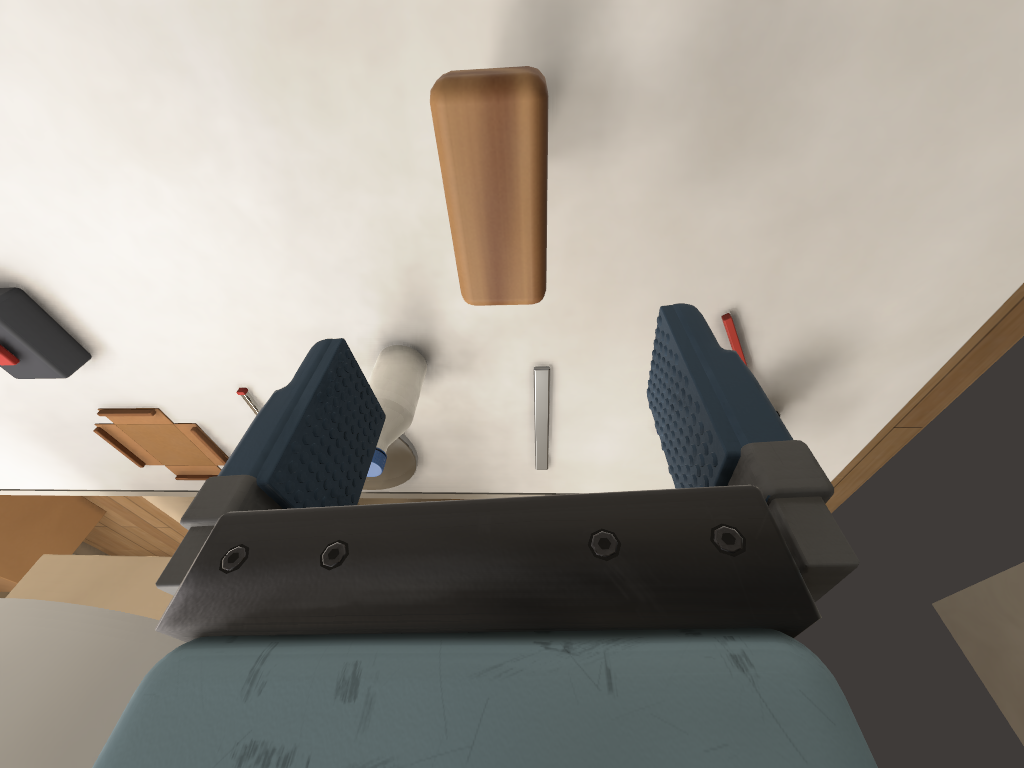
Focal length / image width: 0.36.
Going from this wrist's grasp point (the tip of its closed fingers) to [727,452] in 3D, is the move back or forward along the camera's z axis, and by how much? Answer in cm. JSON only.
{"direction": "back", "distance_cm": 5.5}

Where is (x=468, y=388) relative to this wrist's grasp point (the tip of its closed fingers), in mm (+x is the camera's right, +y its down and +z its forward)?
(-64, 12, 475)

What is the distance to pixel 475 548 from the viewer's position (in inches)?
2.44

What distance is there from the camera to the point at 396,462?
72.1 centimetres

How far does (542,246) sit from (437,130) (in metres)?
0.08

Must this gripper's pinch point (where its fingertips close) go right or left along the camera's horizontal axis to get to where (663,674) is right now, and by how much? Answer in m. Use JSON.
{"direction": "right", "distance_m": 0.021}

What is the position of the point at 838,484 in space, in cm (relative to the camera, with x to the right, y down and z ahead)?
(188.0, 57.9, 227.7)

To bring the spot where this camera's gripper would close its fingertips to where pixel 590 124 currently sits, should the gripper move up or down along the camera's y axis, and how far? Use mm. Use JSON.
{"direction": "up", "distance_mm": 229}

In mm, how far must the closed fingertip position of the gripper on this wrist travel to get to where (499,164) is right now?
137

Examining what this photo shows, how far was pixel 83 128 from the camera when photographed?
37.5 centimetres

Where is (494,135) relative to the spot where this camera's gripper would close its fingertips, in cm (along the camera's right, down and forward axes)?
(-0.6, -12.1, 7.0)

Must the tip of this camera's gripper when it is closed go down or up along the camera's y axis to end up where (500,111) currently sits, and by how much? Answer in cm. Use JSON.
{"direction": "up", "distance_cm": 12.8}

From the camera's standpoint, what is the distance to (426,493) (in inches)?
32.90

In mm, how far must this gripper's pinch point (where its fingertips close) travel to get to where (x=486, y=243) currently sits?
138

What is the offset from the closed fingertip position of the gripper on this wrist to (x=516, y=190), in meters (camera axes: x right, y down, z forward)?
(0.005, -0.102, 0.088)

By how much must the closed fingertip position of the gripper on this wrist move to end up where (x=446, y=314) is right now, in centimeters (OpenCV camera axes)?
(-8.2, -8.4, 37.9)

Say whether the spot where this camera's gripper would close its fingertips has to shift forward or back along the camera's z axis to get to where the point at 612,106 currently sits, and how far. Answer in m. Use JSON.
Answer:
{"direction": "forward", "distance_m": 0.216}

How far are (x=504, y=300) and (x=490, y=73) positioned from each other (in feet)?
0.40

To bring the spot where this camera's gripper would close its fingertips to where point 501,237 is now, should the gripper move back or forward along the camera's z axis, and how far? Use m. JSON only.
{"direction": "forward", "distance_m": 0.108}

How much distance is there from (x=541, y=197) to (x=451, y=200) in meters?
0.05
